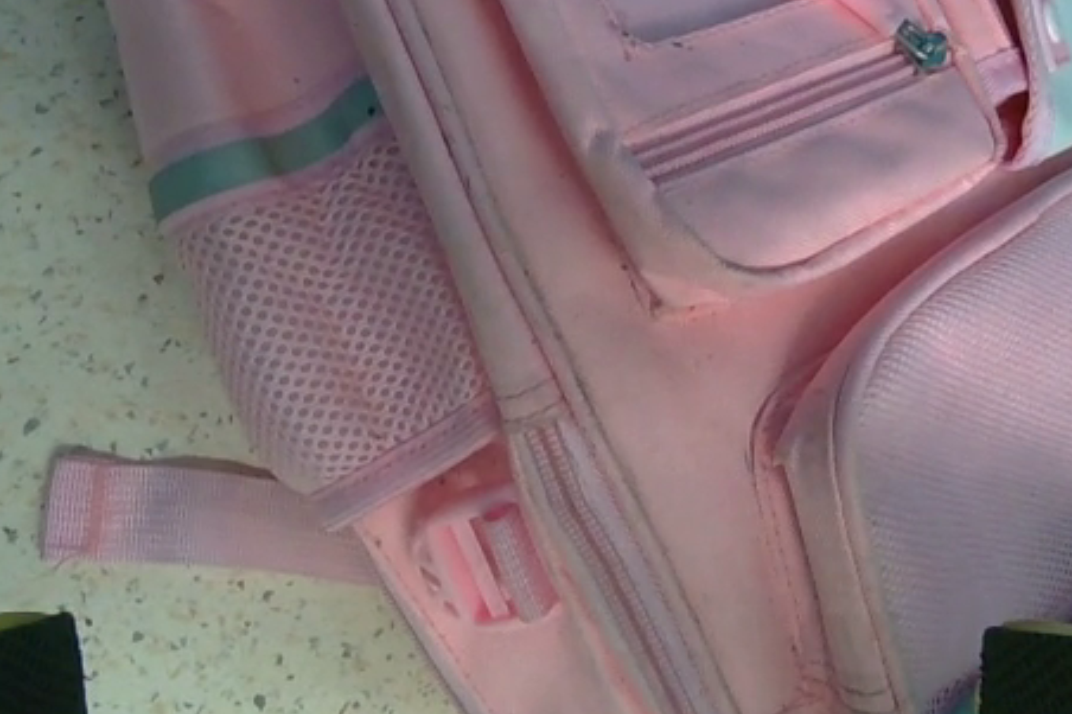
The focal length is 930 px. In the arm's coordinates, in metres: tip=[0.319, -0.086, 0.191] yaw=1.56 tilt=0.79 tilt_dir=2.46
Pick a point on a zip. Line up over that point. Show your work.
Zip: at (582, 504)
Going straight down, the gripper lands at: (173, 520)
Error right in the image ≈ 0.053 m
Error up in the image ≈ 0.010 m
Image right, in the arm's axes = (cos(yaw), sin(yaw)) = (cos(1.56), sin(1.56)) = (0.011, 1.000)
Image up, in the arm's axes = (-sin(yaw), cos(yaw)) = (-1.000, 0.011)
Move = error right × image right + error up × image up = 0.053 × (0.011, 1.000) + 0.010 × (-1.000, 0.011) = (-0.009, 0.053) m
Target = tip + move = (0.319, -0.086) + (-0.009, 0.053) = (0.310, -0.033) m
Length of the move = √((-0.009)² + 0.053²) = 0.054 m
Lined up to begin with (within 0.02 m)? 0.054 ≥ 0.02, so no
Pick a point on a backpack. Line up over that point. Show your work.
Backpack: at (724, 302)
Going straight down, the gripper lands at: (173, 520)
Error right in the image ≈ 0.080 m
Error up in the image ≈ 0.050 m
Image right, in the arm's axes = (cos(yaw), sin(yaw)) = (cos(1.56), sin(1.56)) = (0.011, 1.000)
Image up, in the arm's axes = (-sin(yaw), cos(yaw)) = (-1.000, 0.011)
Move = error right × image right + error up × image up = 0.080 × (0.011, 1.000) + 0.050 × (-1.000, 0.011) = (-0.049, 0.081) m
Target = tip + move = (0.319, -0.086) + (-0.049, 0.081) = (0.270, -0.005) m
Length of the move = √((-0.049)² + 0.081²) = 0.095 m
Lined up to begin with (within 0.02 m)? 0.095 ≥ 0.02, so no
